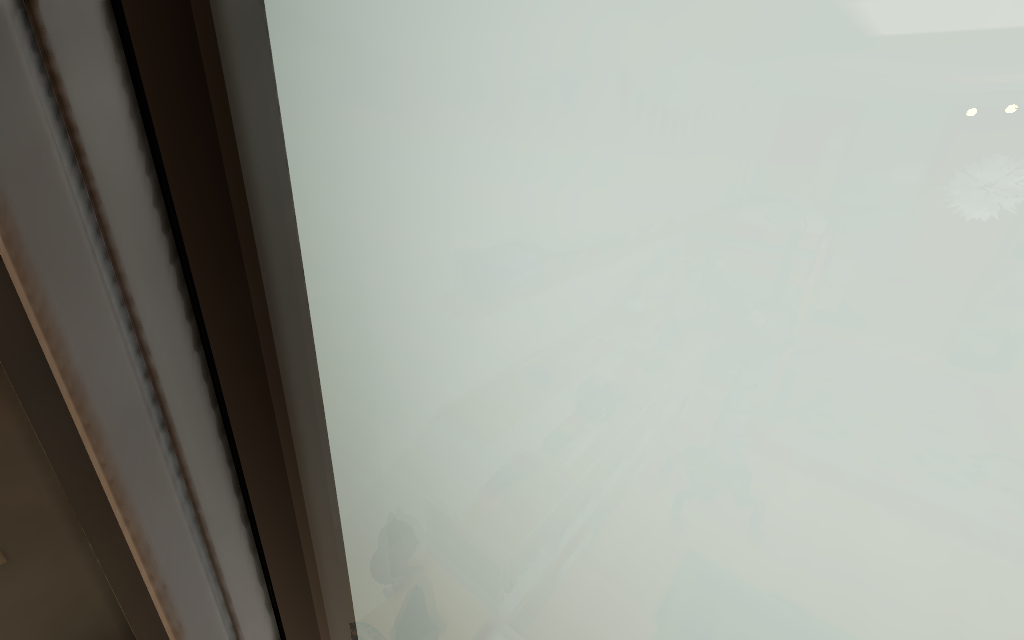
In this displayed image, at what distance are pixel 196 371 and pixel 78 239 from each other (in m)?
0.054

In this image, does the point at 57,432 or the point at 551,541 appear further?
the point at 57,432

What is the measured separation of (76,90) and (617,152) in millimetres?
141

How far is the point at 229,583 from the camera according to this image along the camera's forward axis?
0.193 meters

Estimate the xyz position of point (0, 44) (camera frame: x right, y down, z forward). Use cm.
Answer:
(-12.0, -6.5, 10.2)

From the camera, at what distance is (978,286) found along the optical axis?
6.8 cm

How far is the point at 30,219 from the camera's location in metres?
0.114

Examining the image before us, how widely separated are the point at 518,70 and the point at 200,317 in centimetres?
13.0

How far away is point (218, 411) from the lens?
0.547 ft

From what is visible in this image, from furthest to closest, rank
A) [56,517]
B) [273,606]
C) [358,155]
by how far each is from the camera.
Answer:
1. [56,517]
2. [273,606]
3. [358,155]

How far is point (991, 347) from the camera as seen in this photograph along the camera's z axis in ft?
0.228

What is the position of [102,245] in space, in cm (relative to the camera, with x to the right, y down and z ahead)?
(-12.1, -2.2, 12.8)

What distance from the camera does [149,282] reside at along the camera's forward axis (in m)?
0.138

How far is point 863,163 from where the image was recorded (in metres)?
0.073

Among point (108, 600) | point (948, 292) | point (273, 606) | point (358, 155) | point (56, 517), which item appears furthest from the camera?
point (108, 600)

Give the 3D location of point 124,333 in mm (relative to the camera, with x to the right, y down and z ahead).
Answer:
(-123, 4, 137)

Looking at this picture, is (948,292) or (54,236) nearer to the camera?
(948,292)

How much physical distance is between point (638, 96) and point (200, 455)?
0.192 meters

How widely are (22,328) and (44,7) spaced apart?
18.0cm

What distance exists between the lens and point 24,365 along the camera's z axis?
8.44 inches

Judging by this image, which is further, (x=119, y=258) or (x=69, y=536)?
(x=69, y=536)

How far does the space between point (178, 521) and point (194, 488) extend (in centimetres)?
1.3

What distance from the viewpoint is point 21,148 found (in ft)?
0.359
